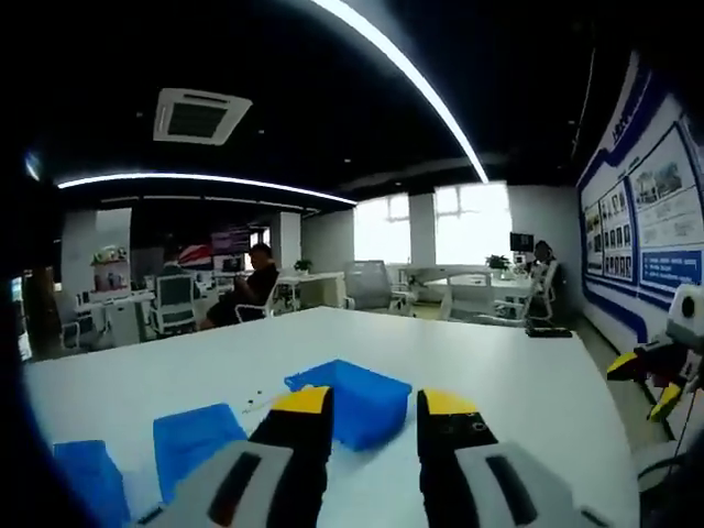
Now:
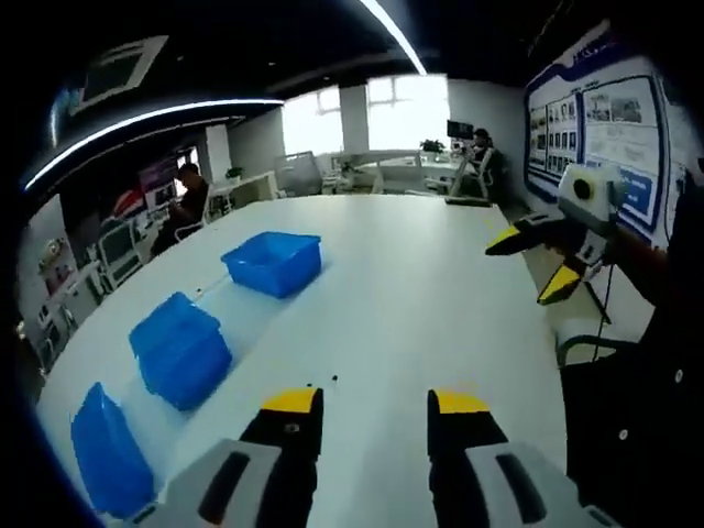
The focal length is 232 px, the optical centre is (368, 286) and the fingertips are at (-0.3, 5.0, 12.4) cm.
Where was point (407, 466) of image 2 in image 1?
out of view
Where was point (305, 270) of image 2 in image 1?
[387, 426]
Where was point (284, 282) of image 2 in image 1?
[362, 434]
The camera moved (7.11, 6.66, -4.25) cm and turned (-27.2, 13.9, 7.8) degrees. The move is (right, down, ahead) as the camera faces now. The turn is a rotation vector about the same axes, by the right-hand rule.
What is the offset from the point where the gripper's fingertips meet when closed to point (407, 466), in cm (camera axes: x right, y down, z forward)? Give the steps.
In image 1: out of view, so can't triangulate
Depth by eye ≈ 13.9 cm
Right of the camera ≈ 3.0 cm
Down from the camera ≈ 14.1 cm
From the fingertips = (right, down, depth) − fingertips = (3.0, 14.1, 13.9) − (-0.3, 5.0, 12.4) = (3.3, 9.1, 1.5) cm
Would the fingertips close on that exact spot? no
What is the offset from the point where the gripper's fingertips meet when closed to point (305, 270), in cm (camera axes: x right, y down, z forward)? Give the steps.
In image 1: (387, 426)
Lens distortion: too large to triangulate
Depth by eye ≈ 36.3 cm
Right of the camera ≈ -10.2 cm
Down from the camera ≈ -2.6 cm
From the fingertips = (right, down, depth) − fingertips = (-10.2, -2.6, 36.3) − (-0.3, 5.0, 12.4) = (-9.9, -7.6, 23.9) cm
Would the fingertips close on that exact spot? no
